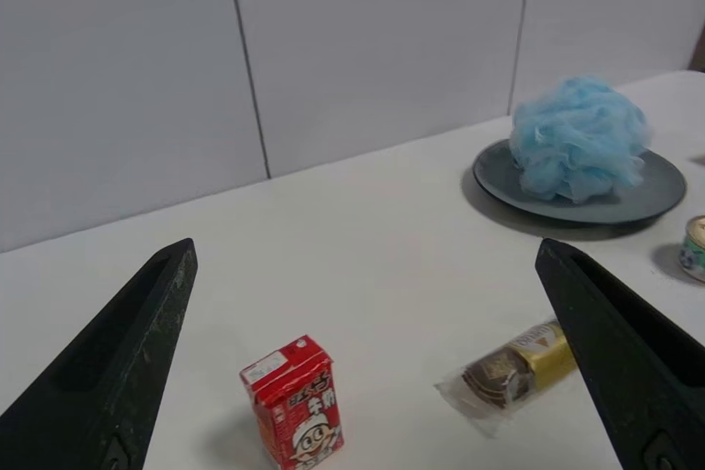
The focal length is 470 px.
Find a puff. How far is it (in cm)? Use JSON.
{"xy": [578, 137], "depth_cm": 46.7}
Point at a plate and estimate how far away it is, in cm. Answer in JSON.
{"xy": [656, 191], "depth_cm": 50.7}
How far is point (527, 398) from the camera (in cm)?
32.6
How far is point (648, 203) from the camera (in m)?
0.488
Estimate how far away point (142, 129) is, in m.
0.549
